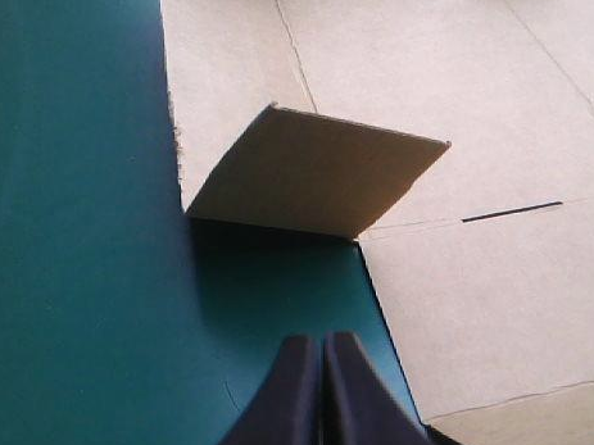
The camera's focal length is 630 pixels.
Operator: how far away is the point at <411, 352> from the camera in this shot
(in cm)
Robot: about 29.0 cm
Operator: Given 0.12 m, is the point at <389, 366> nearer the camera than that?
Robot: nope
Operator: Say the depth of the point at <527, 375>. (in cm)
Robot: about 28.4 cm
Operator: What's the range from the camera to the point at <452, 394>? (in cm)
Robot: about 27.8 cm
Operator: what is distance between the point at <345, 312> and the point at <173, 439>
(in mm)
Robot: about 95 mm
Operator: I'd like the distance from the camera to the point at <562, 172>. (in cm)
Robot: about 36.5 cm
